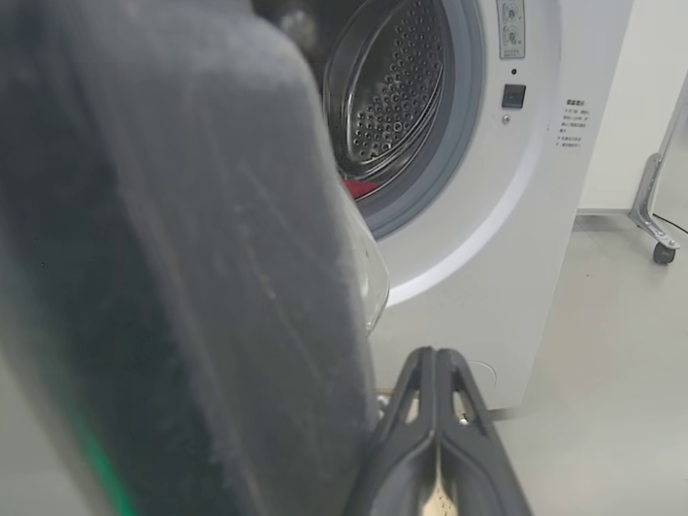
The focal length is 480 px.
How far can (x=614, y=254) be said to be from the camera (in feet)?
3.412

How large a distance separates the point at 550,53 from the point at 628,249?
86.6cm

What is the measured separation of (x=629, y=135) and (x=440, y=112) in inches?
32.32

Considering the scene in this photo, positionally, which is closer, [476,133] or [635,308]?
[476,133]

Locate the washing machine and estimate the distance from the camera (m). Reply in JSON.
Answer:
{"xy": [486, 259], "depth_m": 0.483}

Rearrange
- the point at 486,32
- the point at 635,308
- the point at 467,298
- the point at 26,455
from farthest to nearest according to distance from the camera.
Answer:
the point at 635,308 > the point at 26,455 > the point at 467,298 > the point at 486,32

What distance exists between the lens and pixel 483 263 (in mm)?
485

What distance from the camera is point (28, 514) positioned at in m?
0.568

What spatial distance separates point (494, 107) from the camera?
414mm

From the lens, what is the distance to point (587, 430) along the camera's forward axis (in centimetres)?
62.6

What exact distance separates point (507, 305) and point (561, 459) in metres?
0.252

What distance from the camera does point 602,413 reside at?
0.650 metres

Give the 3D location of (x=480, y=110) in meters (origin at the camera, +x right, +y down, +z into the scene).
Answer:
(0.125, -0.134, 0.417)

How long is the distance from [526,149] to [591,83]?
0.264 feet

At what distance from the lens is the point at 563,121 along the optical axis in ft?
1.328

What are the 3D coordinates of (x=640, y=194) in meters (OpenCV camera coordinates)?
(0.757, -0.165, 1.092)

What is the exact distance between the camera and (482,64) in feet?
1.296

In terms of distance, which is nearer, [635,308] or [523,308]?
[523,308]
